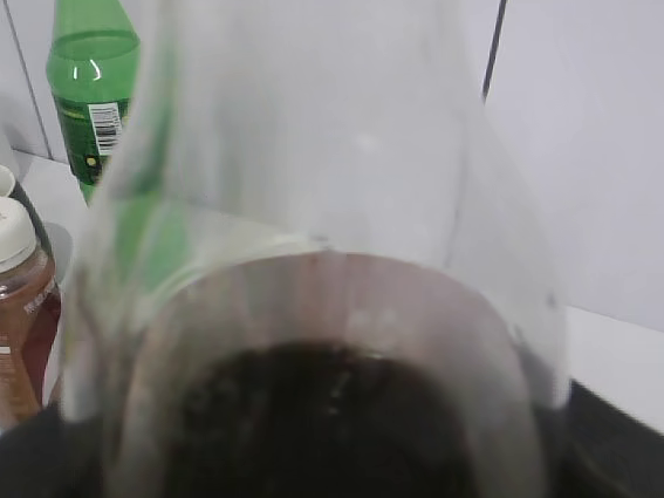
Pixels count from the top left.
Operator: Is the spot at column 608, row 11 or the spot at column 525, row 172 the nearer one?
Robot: spot at column 608, row 11
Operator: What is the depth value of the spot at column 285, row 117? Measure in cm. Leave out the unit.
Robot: 38.2
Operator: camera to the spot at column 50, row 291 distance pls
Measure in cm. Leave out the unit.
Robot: 24.9
